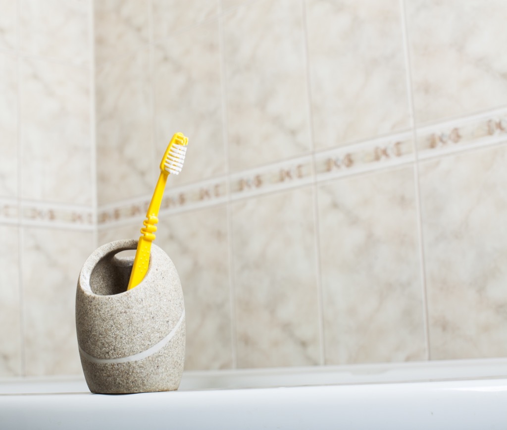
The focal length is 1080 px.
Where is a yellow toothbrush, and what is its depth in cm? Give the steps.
Pixel: (154, 207)
Edge pixels: (131, 288), (180, 133)
Size in the image = √((180 - 131)² + (288 - 133)²) = 163 px
Actual size ≈ 12.2 cm
Depth = focal length · actual size / size in the image = 1080 · 12.2 / 163 = 80.8 cm
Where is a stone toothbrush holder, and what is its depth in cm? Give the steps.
Pixel: (130, 322)
Edge pixels: (120, 241), (138, 392)
Size in the image = √((138 - 120)² + (392 - 241)²) = 152 px
Actual size ≈ 10.8 cm
Depth = focal length · actual size / size in the image = 1080 · 10.8 / 152 = 76.7 cm
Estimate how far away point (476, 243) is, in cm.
110.8
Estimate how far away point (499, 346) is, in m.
1.08
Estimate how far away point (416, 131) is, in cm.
118.0
